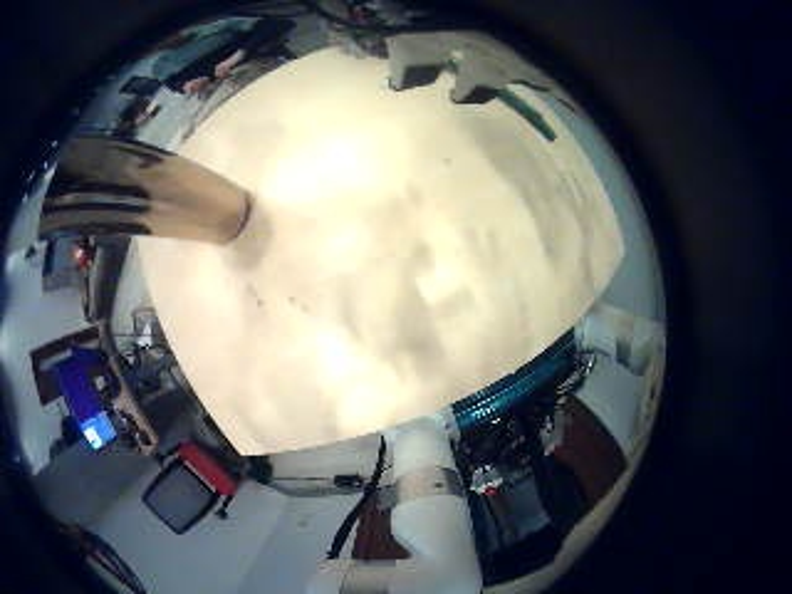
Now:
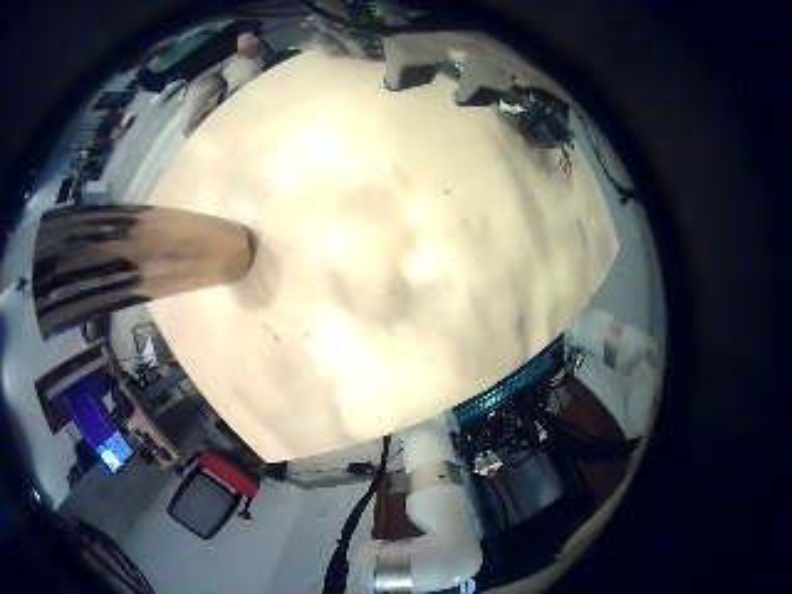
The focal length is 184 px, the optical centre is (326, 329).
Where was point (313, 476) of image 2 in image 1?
[296, 483]
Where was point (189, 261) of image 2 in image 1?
[186, 204]
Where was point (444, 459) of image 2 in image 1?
[442, 466]
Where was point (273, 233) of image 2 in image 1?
[274, 201]
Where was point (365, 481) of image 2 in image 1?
[350, 494]
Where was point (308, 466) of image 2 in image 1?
[292, 473]
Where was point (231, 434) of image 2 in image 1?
[216, 429]
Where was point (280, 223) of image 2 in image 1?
[283, 191]
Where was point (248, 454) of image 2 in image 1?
[231, 450]
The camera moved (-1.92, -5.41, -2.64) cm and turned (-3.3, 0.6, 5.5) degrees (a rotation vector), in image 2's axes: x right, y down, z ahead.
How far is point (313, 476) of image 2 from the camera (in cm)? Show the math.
Same point in image 1: (296, 483)
Lens distortion: too large to triangulate
Depth ≈ 146.0 cm
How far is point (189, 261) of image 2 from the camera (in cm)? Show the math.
Same point in image 1: (186, 204)
Lens distortion: too large to triangulate
Depth ≈ 15.7 cm
